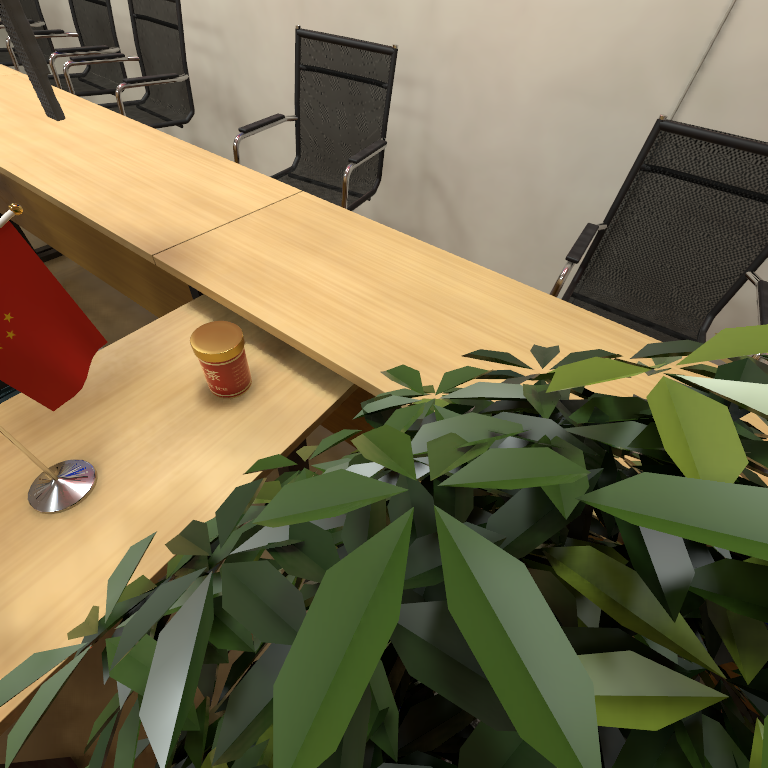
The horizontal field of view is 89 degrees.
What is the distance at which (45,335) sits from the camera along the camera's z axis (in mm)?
499

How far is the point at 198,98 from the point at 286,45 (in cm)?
95.5

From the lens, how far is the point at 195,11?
7.458ft

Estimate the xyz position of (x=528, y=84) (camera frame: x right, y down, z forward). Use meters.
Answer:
(0.588, -1.219, 1.588)

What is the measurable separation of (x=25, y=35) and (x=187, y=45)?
2814 millimetres

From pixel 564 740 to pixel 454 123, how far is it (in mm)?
2197

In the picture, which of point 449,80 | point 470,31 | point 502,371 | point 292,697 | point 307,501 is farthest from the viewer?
point 449,80

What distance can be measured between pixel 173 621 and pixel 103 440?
64.1 centimetres

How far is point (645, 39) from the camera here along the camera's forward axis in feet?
4.38

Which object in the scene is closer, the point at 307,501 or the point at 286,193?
the point at 307,501

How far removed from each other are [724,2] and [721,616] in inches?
73.75

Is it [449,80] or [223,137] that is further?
[223,137]

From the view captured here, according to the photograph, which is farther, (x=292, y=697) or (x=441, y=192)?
(x=441, y=192)

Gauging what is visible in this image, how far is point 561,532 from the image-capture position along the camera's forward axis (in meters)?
0.27

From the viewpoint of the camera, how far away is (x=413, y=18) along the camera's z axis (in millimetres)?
1680

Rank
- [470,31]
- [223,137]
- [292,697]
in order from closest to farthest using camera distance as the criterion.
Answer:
[292,697] < [470,31] < [223,137]

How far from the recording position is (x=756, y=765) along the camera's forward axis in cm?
10.7

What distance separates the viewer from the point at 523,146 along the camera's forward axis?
1.73 metres

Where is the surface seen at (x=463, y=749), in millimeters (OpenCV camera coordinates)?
(28, 131, 139)

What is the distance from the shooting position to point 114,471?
0.63m

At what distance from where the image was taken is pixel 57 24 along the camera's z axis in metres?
3.04

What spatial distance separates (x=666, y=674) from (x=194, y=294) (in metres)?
1.18

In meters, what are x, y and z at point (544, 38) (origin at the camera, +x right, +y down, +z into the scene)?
(0.608, -1.309, 1.479)
